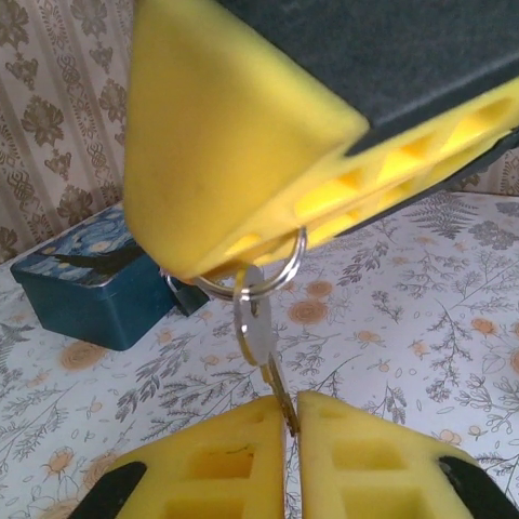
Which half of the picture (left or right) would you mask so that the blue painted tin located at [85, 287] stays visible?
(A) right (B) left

A

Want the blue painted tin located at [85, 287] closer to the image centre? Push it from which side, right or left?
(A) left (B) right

A

